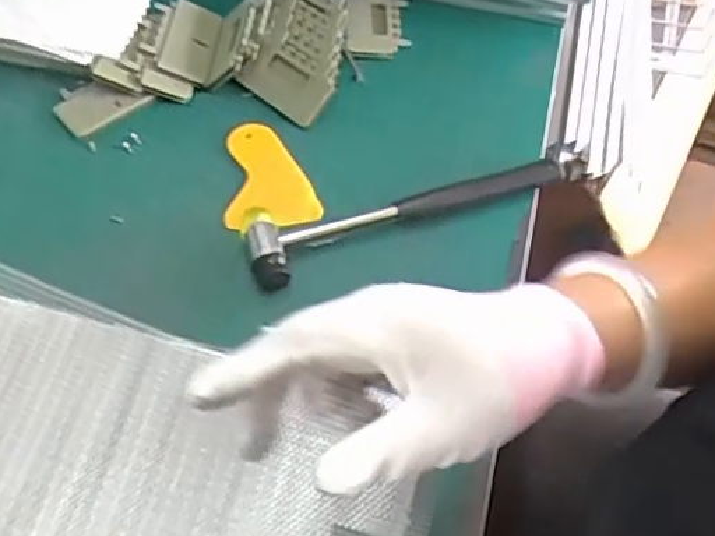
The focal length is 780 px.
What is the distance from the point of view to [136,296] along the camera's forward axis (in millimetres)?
621

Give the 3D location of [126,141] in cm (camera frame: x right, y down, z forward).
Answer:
(-18.3, -10.0, 62.0)

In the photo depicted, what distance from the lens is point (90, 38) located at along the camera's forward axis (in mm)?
630

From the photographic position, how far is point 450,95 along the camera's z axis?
0.916 m

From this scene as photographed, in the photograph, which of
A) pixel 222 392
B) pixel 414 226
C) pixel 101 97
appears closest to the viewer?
pixel 222 392

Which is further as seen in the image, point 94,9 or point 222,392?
point 94,9

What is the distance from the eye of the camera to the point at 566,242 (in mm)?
1210

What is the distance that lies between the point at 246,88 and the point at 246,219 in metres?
0.139

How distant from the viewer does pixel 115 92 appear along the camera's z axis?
0.632m

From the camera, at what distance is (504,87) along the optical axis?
34.20 inches

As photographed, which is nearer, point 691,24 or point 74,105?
point 74,105

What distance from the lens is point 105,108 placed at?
0.631 m

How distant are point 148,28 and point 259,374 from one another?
0.445 m

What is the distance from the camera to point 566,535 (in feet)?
2.074

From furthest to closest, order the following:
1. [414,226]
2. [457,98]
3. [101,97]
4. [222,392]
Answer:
[457,98] → [101,97] → [414,226] → [222,392]

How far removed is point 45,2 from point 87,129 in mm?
121

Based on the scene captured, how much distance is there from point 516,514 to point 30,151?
485 millimetres

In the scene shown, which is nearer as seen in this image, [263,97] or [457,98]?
[263,97]

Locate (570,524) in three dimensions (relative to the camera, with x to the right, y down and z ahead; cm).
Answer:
(17.3, 20.8, 62.7)

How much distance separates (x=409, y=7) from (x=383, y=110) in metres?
0.263

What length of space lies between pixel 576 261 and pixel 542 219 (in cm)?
82.6

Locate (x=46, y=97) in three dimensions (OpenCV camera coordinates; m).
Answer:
(-0.254, -0.140, 0.639)

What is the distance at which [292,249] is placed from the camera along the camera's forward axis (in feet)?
1.814
